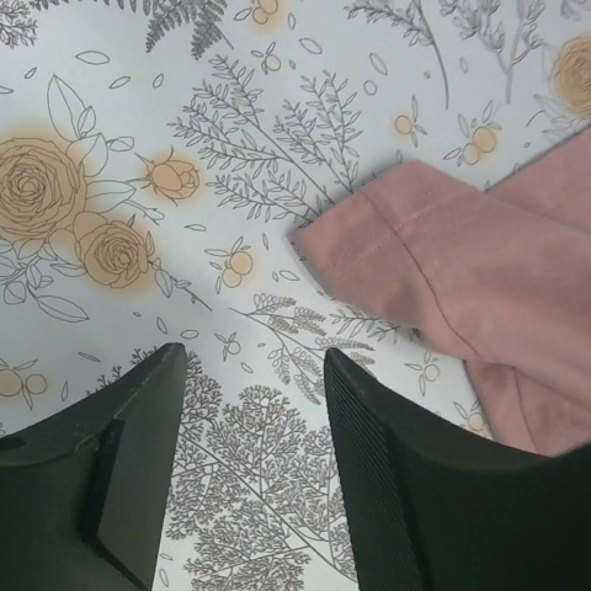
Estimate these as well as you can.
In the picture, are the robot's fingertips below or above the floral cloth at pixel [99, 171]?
below

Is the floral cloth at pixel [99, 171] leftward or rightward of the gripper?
left

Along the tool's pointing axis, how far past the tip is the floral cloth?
81 millimetres

